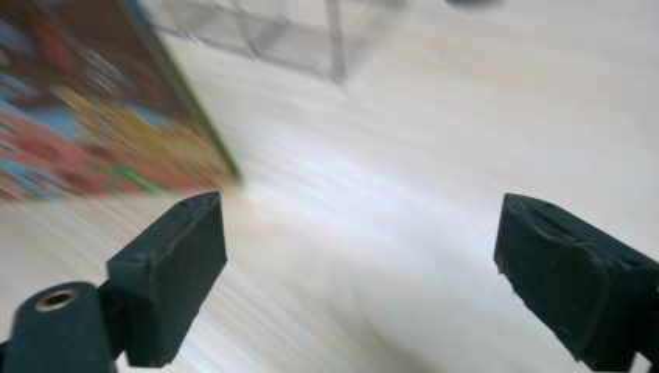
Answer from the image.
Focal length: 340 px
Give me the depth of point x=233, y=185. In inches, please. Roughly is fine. 8 inches
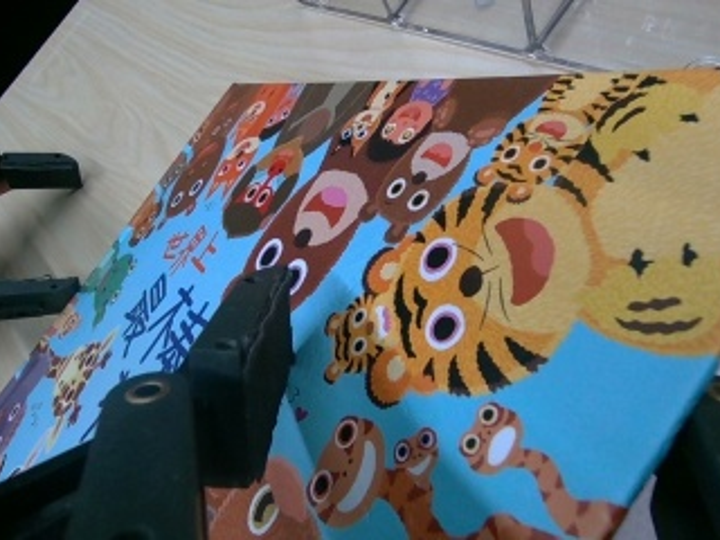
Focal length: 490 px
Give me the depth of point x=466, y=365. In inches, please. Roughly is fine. 3 inches
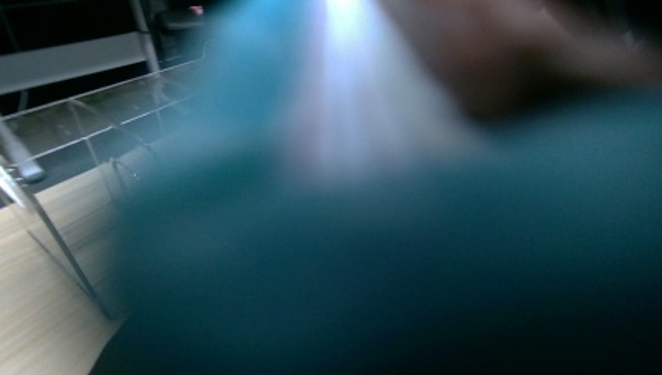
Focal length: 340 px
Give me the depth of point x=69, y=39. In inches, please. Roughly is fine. 65 inches
